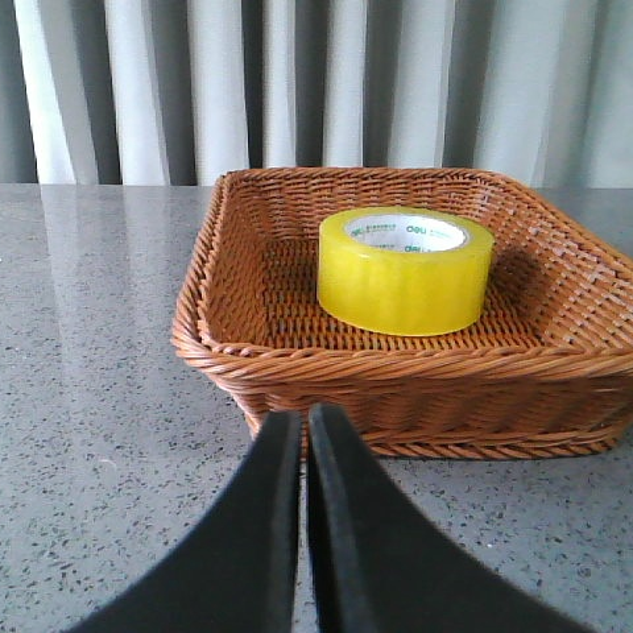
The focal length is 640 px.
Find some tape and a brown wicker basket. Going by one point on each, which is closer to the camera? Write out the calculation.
Tape: pixel (402, 269), depth ≈ 37.4 cm
Brown wicker basket: pixel (402, 388), depth ≈ 26.4 cm
Compare the depths: 26.4 < 37.4
Answer: brown wicker basket
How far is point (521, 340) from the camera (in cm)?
39.8
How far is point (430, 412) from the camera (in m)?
0.283
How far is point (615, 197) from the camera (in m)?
0.749
